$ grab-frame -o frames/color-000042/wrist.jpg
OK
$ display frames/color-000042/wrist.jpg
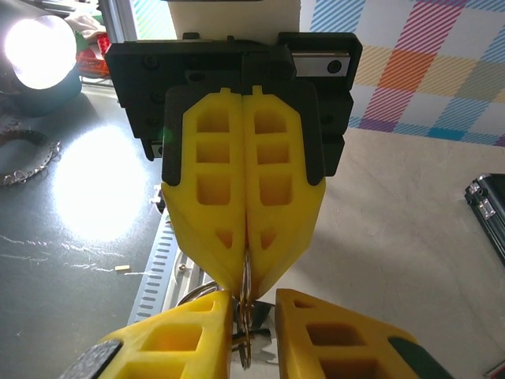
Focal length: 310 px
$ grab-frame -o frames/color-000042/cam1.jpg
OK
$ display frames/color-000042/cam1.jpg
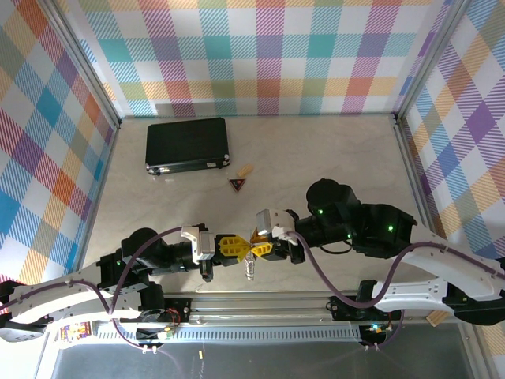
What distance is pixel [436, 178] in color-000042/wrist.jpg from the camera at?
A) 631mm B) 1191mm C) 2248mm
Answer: A
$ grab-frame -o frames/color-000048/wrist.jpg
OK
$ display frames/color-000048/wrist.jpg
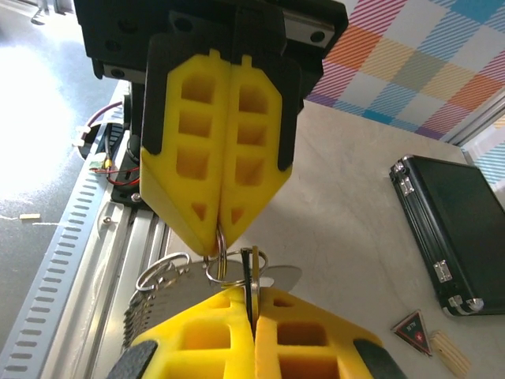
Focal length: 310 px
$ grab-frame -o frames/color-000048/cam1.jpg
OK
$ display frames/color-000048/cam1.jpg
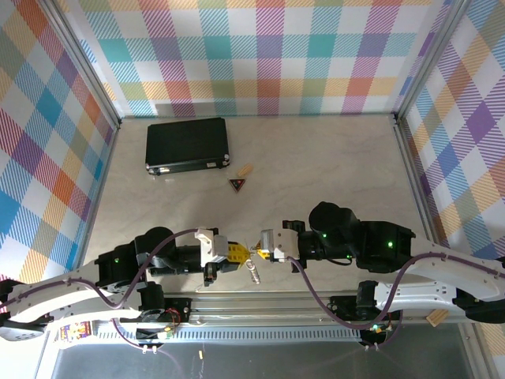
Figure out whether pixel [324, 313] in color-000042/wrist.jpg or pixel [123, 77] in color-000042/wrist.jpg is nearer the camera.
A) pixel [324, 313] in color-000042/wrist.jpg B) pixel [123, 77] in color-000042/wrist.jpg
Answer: A
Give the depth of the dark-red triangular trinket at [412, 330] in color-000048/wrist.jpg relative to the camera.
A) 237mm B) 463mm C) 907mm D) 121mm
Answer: B
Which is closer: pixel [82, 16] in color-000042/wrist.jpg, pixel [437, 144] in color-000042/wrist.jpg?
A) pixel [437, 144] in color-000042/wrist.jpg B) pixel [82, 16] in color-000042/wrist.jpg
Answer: A
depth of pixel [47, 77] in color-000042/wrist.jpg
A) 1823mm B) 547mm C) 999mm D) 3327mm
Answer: B
